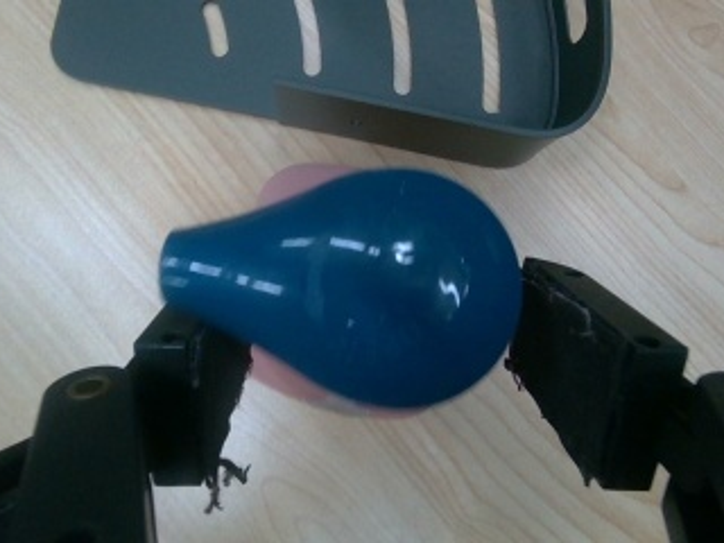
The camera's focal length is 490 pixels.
- please estimate depth for point 218,136
- about 0.210 meters
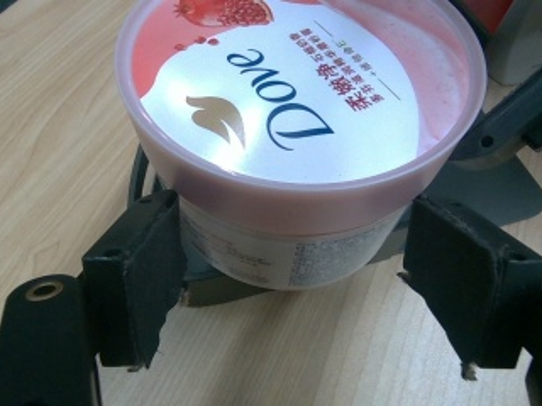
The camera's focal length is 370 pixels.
- please estimate depth for point 331,237
- about 0.086 meters
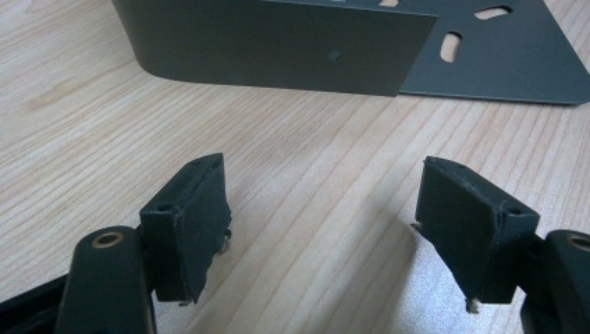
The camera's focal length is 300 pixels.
- please estimate depth for point 543,167
- about 0.124 meters
